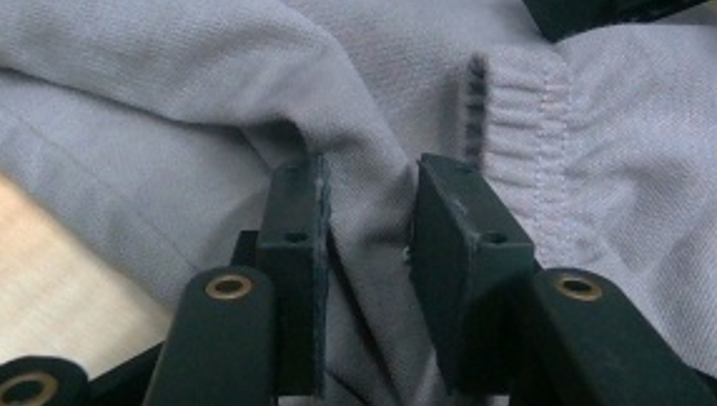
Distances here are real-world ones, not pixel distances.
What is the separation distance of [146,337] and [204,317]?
0.134ft

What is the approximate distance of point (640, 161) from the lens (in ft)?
0.347

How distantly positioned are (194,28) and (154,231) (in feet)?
0.122

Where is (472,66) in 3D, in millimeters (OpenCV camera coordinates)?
(22, -27, 108)

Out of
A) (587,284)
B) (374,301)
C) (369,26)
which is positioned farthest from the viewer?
(369,26)

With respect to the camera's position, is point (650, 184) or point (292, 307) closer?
point (292, 307)

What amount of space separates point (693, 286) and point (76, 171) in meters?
0.115

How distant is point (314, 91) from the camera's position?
98 mm

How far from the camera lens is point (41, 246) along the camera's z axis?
0.105m

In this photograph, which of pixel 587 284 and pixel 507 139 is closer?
pixel 587 284

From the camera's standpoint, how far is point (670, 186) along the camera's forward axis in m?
0.107

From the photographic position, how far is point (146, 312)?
0.093 meters

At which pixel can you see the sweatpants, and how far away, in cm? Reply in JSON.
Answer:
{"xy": [372, 196], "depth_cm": 9.7}

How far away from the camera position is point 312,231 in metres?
0.074

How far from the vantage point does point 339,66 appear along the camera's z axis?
0.102 metres

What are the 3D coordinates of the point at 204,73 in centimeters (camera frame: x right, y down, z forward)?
(-2.9, -2.4, 9.8)

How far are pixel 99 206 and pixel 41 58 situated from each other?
0.102 feet

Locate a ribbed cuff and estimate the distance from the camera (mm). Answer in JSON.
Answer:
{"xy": [527, 121], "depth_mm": 103}

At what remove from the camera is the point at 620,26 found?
12.7cm
